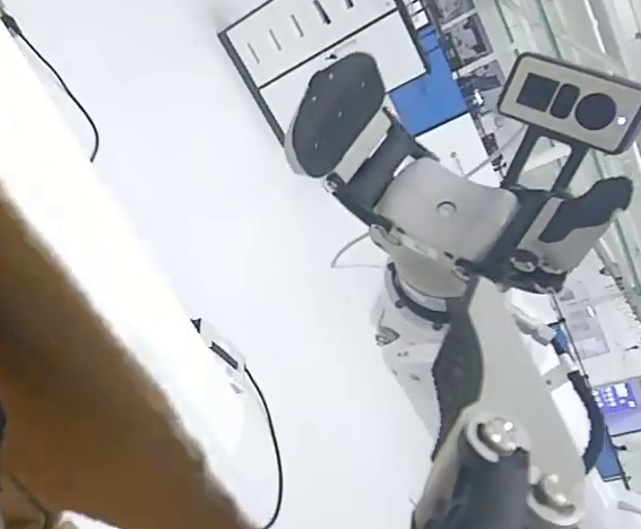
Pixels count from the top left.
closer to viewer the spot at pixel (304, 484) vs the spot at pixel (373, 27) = the spot at pixel (304, 484)
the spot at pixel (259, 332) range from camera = 2.2 meters
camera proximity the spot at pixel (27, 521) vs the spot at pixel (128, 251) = the spot at pixel (27, 521)
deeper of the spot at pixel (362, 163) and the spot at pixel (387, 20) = the spot at pixel (387, 20)
